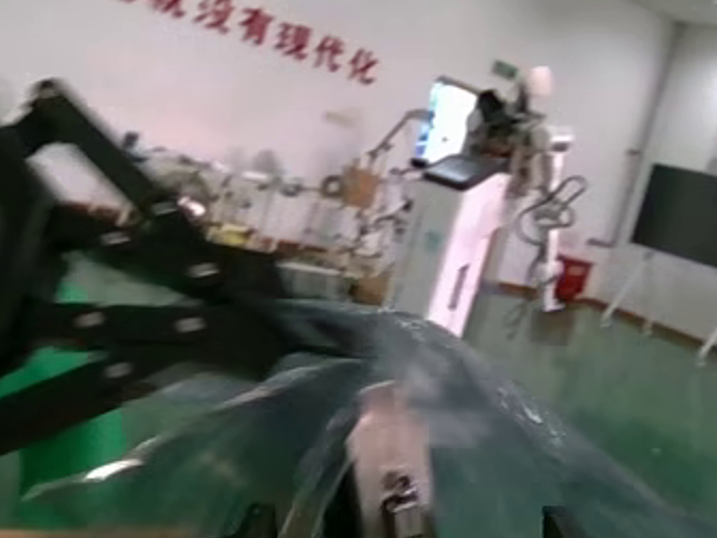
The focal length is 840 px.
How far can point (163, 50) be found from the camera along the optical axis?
5.605 m

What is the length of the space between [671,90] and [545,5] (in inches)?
65.28

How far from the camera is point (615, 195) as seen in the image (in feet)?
25.071

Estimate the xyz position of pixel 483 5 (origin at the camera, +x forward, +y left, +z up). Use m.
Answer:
(6.647, -1.013, 2.136)

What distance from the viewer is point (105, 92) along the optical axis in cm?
554.4

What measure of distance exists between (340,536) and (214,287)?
0.084m

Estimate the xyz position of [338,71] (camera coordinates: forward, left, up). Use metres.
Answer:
(6.225, 0.151, 1.487)

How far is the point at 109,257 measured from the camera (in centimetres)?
23.7

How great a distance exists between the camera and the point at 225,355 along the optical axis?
0.234 meters

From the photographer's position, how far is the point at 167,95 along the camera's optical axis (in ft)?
18.803

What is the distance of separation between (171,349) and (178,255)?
2.7 centimetres

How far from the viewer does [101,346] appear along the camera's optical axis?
0.760 feet

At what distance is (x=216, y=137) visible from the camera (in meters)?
5.954

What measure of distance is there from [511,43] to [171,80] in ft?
9.330

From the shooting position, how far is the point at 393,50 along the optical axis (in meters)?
6.367

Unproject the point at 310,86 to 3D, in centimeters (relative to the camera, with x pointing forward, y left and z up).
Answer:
(614.6, 35.4, 135.6)
